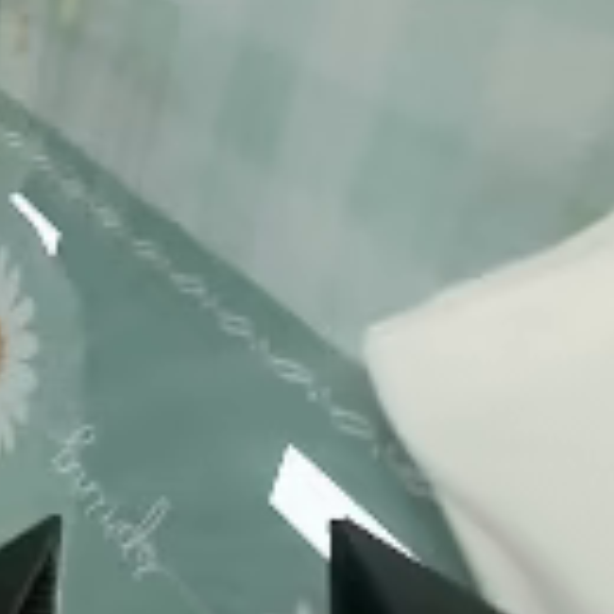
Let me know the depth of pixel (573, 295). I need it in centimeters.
It's 27.5cm away.

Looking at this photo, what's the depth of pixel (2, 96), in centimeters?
Around 55.6cm.

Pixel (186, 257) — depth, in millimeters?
Maybe 419mm.

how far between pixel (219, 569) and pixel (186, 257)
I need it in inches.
approx 4.7in

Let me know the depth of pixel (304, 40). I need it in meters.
0.361m or so.

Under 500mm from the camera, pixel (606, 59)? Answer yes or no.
yes

